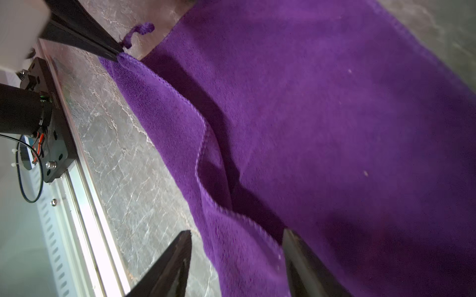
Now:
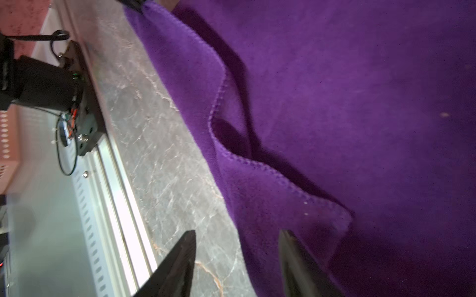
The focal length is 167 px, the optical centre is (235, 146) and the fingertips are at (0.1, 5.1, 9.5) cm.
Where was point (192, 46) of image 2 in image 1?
[169, 94]
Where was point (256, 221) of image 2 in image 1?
[236, 262]
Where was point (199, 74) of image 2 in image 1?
[179, 118]
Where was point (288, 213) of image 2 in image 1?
[263, 257]
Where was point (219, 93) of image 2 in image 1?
[202, 142]
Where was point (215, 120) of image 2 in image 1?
[200, 168]
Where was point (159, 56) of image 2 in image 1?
[139, 101]
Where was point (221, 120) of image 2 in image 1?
[205, 168]
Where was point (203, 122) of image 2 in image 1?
[185, 165]
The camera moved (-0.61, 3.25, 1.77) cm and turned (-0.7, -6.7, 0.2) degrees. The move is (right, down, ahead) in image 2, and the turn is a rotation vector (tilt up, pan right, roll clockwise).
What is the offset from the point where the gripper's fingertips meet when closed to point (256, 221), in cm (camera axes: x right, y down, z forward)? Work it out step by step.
Same point in image 1: (236, 262)
Lens distortion: small, but non-square pixels can throw off triangulation
Estimated depth ≈ 11.7 cm
Right of the camera ≈ 1.5 cm
Down from the camera ≈ 4.9 cm
From the fingertips = (right, down, depth) - fingertips = (1.5, 4.9, 11.7) - (0.1, 5.1, 9.5) = (1.4, -0.2, 2.2) cm
Between the fingers? no
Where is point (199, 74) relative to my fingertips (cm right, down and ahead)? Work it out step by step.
Same point in image 1: (179, 118)
Lens distortion: small
Without the rotation = (179, 118) rotated by (0.7, 6.7, -0.2) degrees = (200, 117)
Shift in y = 117 - 74 = 43 px
Pixels from centre = 117 - 146 = -29 px
Depth = (focal length * move down - pixels from centre * move ahead) / shift = (167 * 3.25 - (-29) * 1.77) / 43 = (542.75 - (-51.33)) / 43 = 594.08 / 43 = 13.8 cm
Right of the camera ≈ -2.9 cm
Down from the camera ≈ -5.5 cm
From the fingertips = (right, down, depth) - fingertips = (-2.9, -5.5, 13.8) - (0.1, 5.1, 9.5) = (-3.0, -10.6, 4.3) cm
Between the fingers? no
